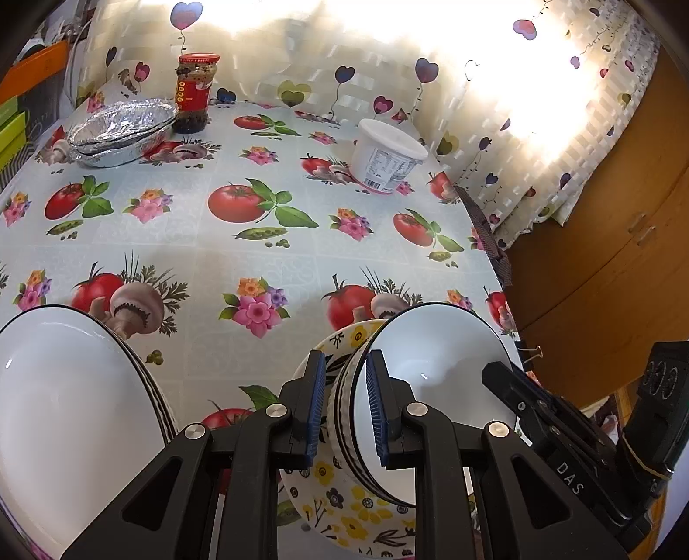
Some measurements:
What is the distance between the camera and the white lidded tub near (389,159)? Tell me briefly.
Close to 354 millimetres.
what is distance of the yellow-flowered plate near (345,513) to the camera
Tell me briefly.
About 126 millimetres.
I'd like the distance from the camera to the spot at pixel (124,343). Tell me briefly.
Looks like 113 millimetres.
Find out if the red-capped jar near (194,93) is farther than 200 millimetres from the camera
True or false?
true
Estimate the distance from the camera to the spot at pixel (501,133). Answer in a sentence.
It's 622 millimetres away.
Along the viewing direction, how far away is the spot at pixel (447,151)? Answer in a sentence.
The depth is 636 millimetres.
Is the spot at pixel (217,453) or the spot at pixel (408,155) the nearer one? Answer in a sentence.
That would be the spot at pixel (217,453).
